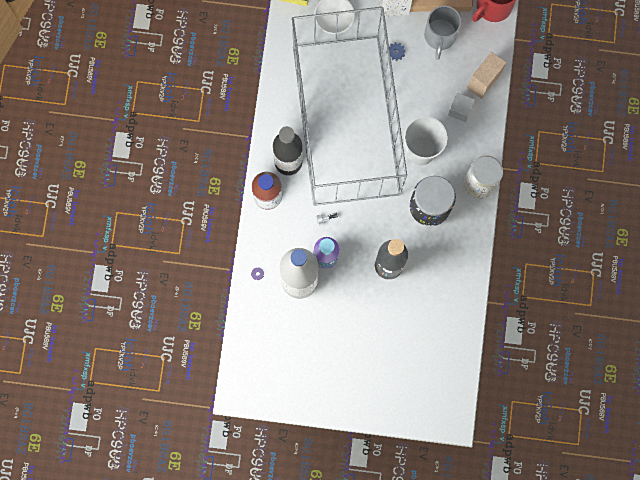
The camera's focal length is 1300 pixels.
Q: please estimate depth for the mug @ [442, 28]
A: ~2.80 meters
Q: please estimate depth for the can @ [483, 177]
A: ~2.62 meters
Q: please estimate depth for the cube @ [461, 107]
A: ~2.73 meters
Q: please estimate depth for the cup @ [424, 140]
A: ~2.76 meters
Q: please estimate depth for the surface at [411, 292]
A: ~2.70 meters
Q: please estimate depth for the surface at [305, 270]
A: ~2.48 meters
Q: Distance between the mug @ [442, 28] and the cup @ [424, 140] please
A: ~0.25 meters
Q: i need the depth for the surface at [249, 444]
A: ~3.50 meters
